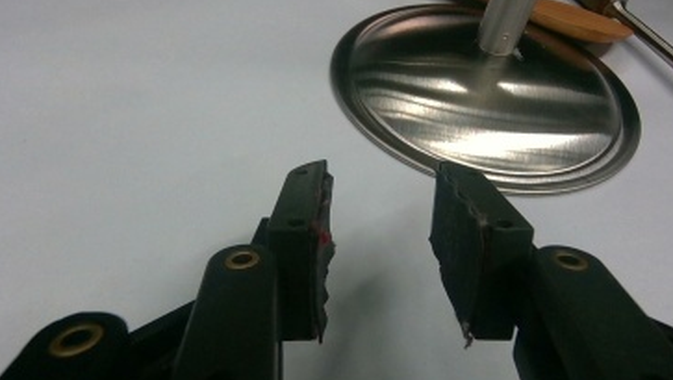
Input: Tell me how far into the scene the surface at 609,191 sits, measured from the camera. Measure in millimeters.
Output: Around 157 millimeters
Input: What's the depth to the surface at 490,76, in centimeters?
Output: Around 18.6 centimeters
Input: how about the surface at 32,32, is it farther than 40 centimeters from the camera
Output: No
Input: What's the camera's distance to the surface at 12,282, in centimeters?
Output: Around 12.2 centimeters
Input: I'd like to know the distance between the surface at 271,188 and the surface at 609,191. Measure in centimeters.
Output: Around 13.3 centimeters
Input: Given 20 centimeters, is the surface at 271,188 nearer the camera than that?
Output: Yes
